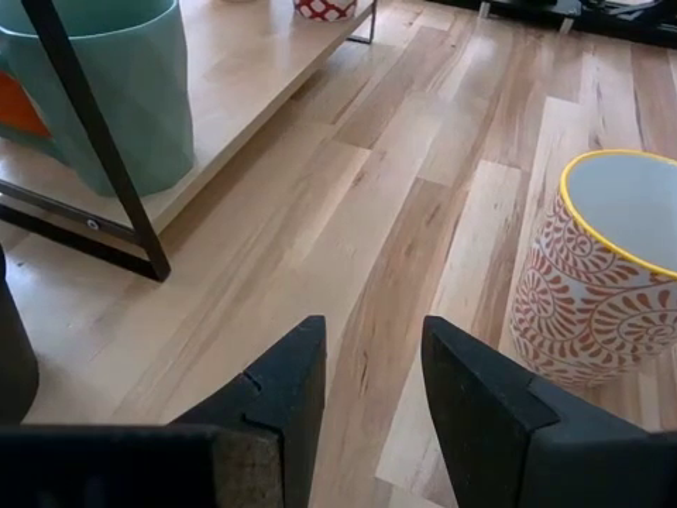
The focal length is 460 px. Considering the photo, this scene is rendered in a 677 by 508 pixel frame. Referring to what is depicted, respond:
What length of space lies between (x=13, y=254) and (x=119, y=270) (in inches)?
2.83

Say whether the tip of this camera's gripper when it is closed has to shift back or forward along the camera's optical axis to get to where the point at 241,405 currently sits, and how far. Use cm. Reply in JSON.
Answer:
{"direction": "back", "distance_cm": 4.5}

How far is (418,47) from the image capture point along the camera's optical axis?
54.1 centimetres

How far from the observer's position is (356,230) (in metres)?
0.33

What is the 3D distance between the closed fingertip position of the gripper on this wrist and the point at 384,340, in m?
0.16

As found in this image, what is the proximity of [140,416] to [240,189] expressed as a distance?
180 mm

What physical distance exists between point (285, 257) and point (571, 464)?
10.35 inches

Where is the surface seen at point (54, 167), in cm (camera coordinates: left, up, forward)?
(17.9, 5.5, 28.6)

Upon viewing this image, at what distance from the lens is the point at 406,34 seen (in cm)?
56.5

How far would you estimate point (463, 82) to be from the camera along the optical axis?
0.49 metres

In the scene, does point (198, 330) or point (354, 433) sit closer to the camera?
point (354, 433)

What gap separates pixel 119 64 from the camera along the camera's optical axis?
0.21 metres

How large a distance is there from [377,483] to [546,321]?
11.4 centimetres

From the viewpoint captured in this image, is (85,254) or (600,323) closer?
(600,323)

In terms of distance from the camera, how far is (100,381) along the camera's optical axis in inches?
9.42

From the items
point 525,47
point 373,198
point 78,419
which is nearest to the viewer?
point 78,419

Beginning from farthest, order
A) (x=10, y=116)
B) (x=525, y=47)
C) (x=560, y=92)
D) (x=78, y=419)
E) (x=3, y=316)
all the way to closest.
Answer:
1. (x=525, y=47)
2. (x=560, y=92)
3. (x=10, y=116)
4. (x=78, y=419)
5. (x=3, y=316)

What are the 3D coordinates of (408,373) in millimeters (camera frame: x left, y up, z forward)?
(-39, -66, 253)

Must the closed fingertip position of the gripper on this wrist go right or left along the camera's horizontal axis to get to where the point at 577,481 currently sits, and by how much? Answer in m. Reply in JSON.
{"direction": "right", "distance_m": 0.016}

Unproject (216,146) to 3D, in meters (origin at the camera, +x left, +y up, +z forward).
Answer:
(0.083, 0.073, 0.311)

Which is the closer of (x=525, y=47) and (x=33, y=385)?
(x=33, y=385)

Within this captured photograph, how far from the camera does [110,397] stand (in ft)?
0.77

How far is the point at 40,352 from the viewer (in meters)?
0.25

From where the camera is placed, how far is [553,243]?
20.8 cm

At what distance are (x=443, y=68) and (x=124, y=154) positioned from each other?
38.0 centimetres

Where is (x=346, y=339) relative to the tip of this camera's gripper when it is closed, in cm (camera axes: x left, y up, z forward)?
(0.6, -2.9, 15.6)

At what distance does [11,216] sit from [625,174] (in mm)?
378
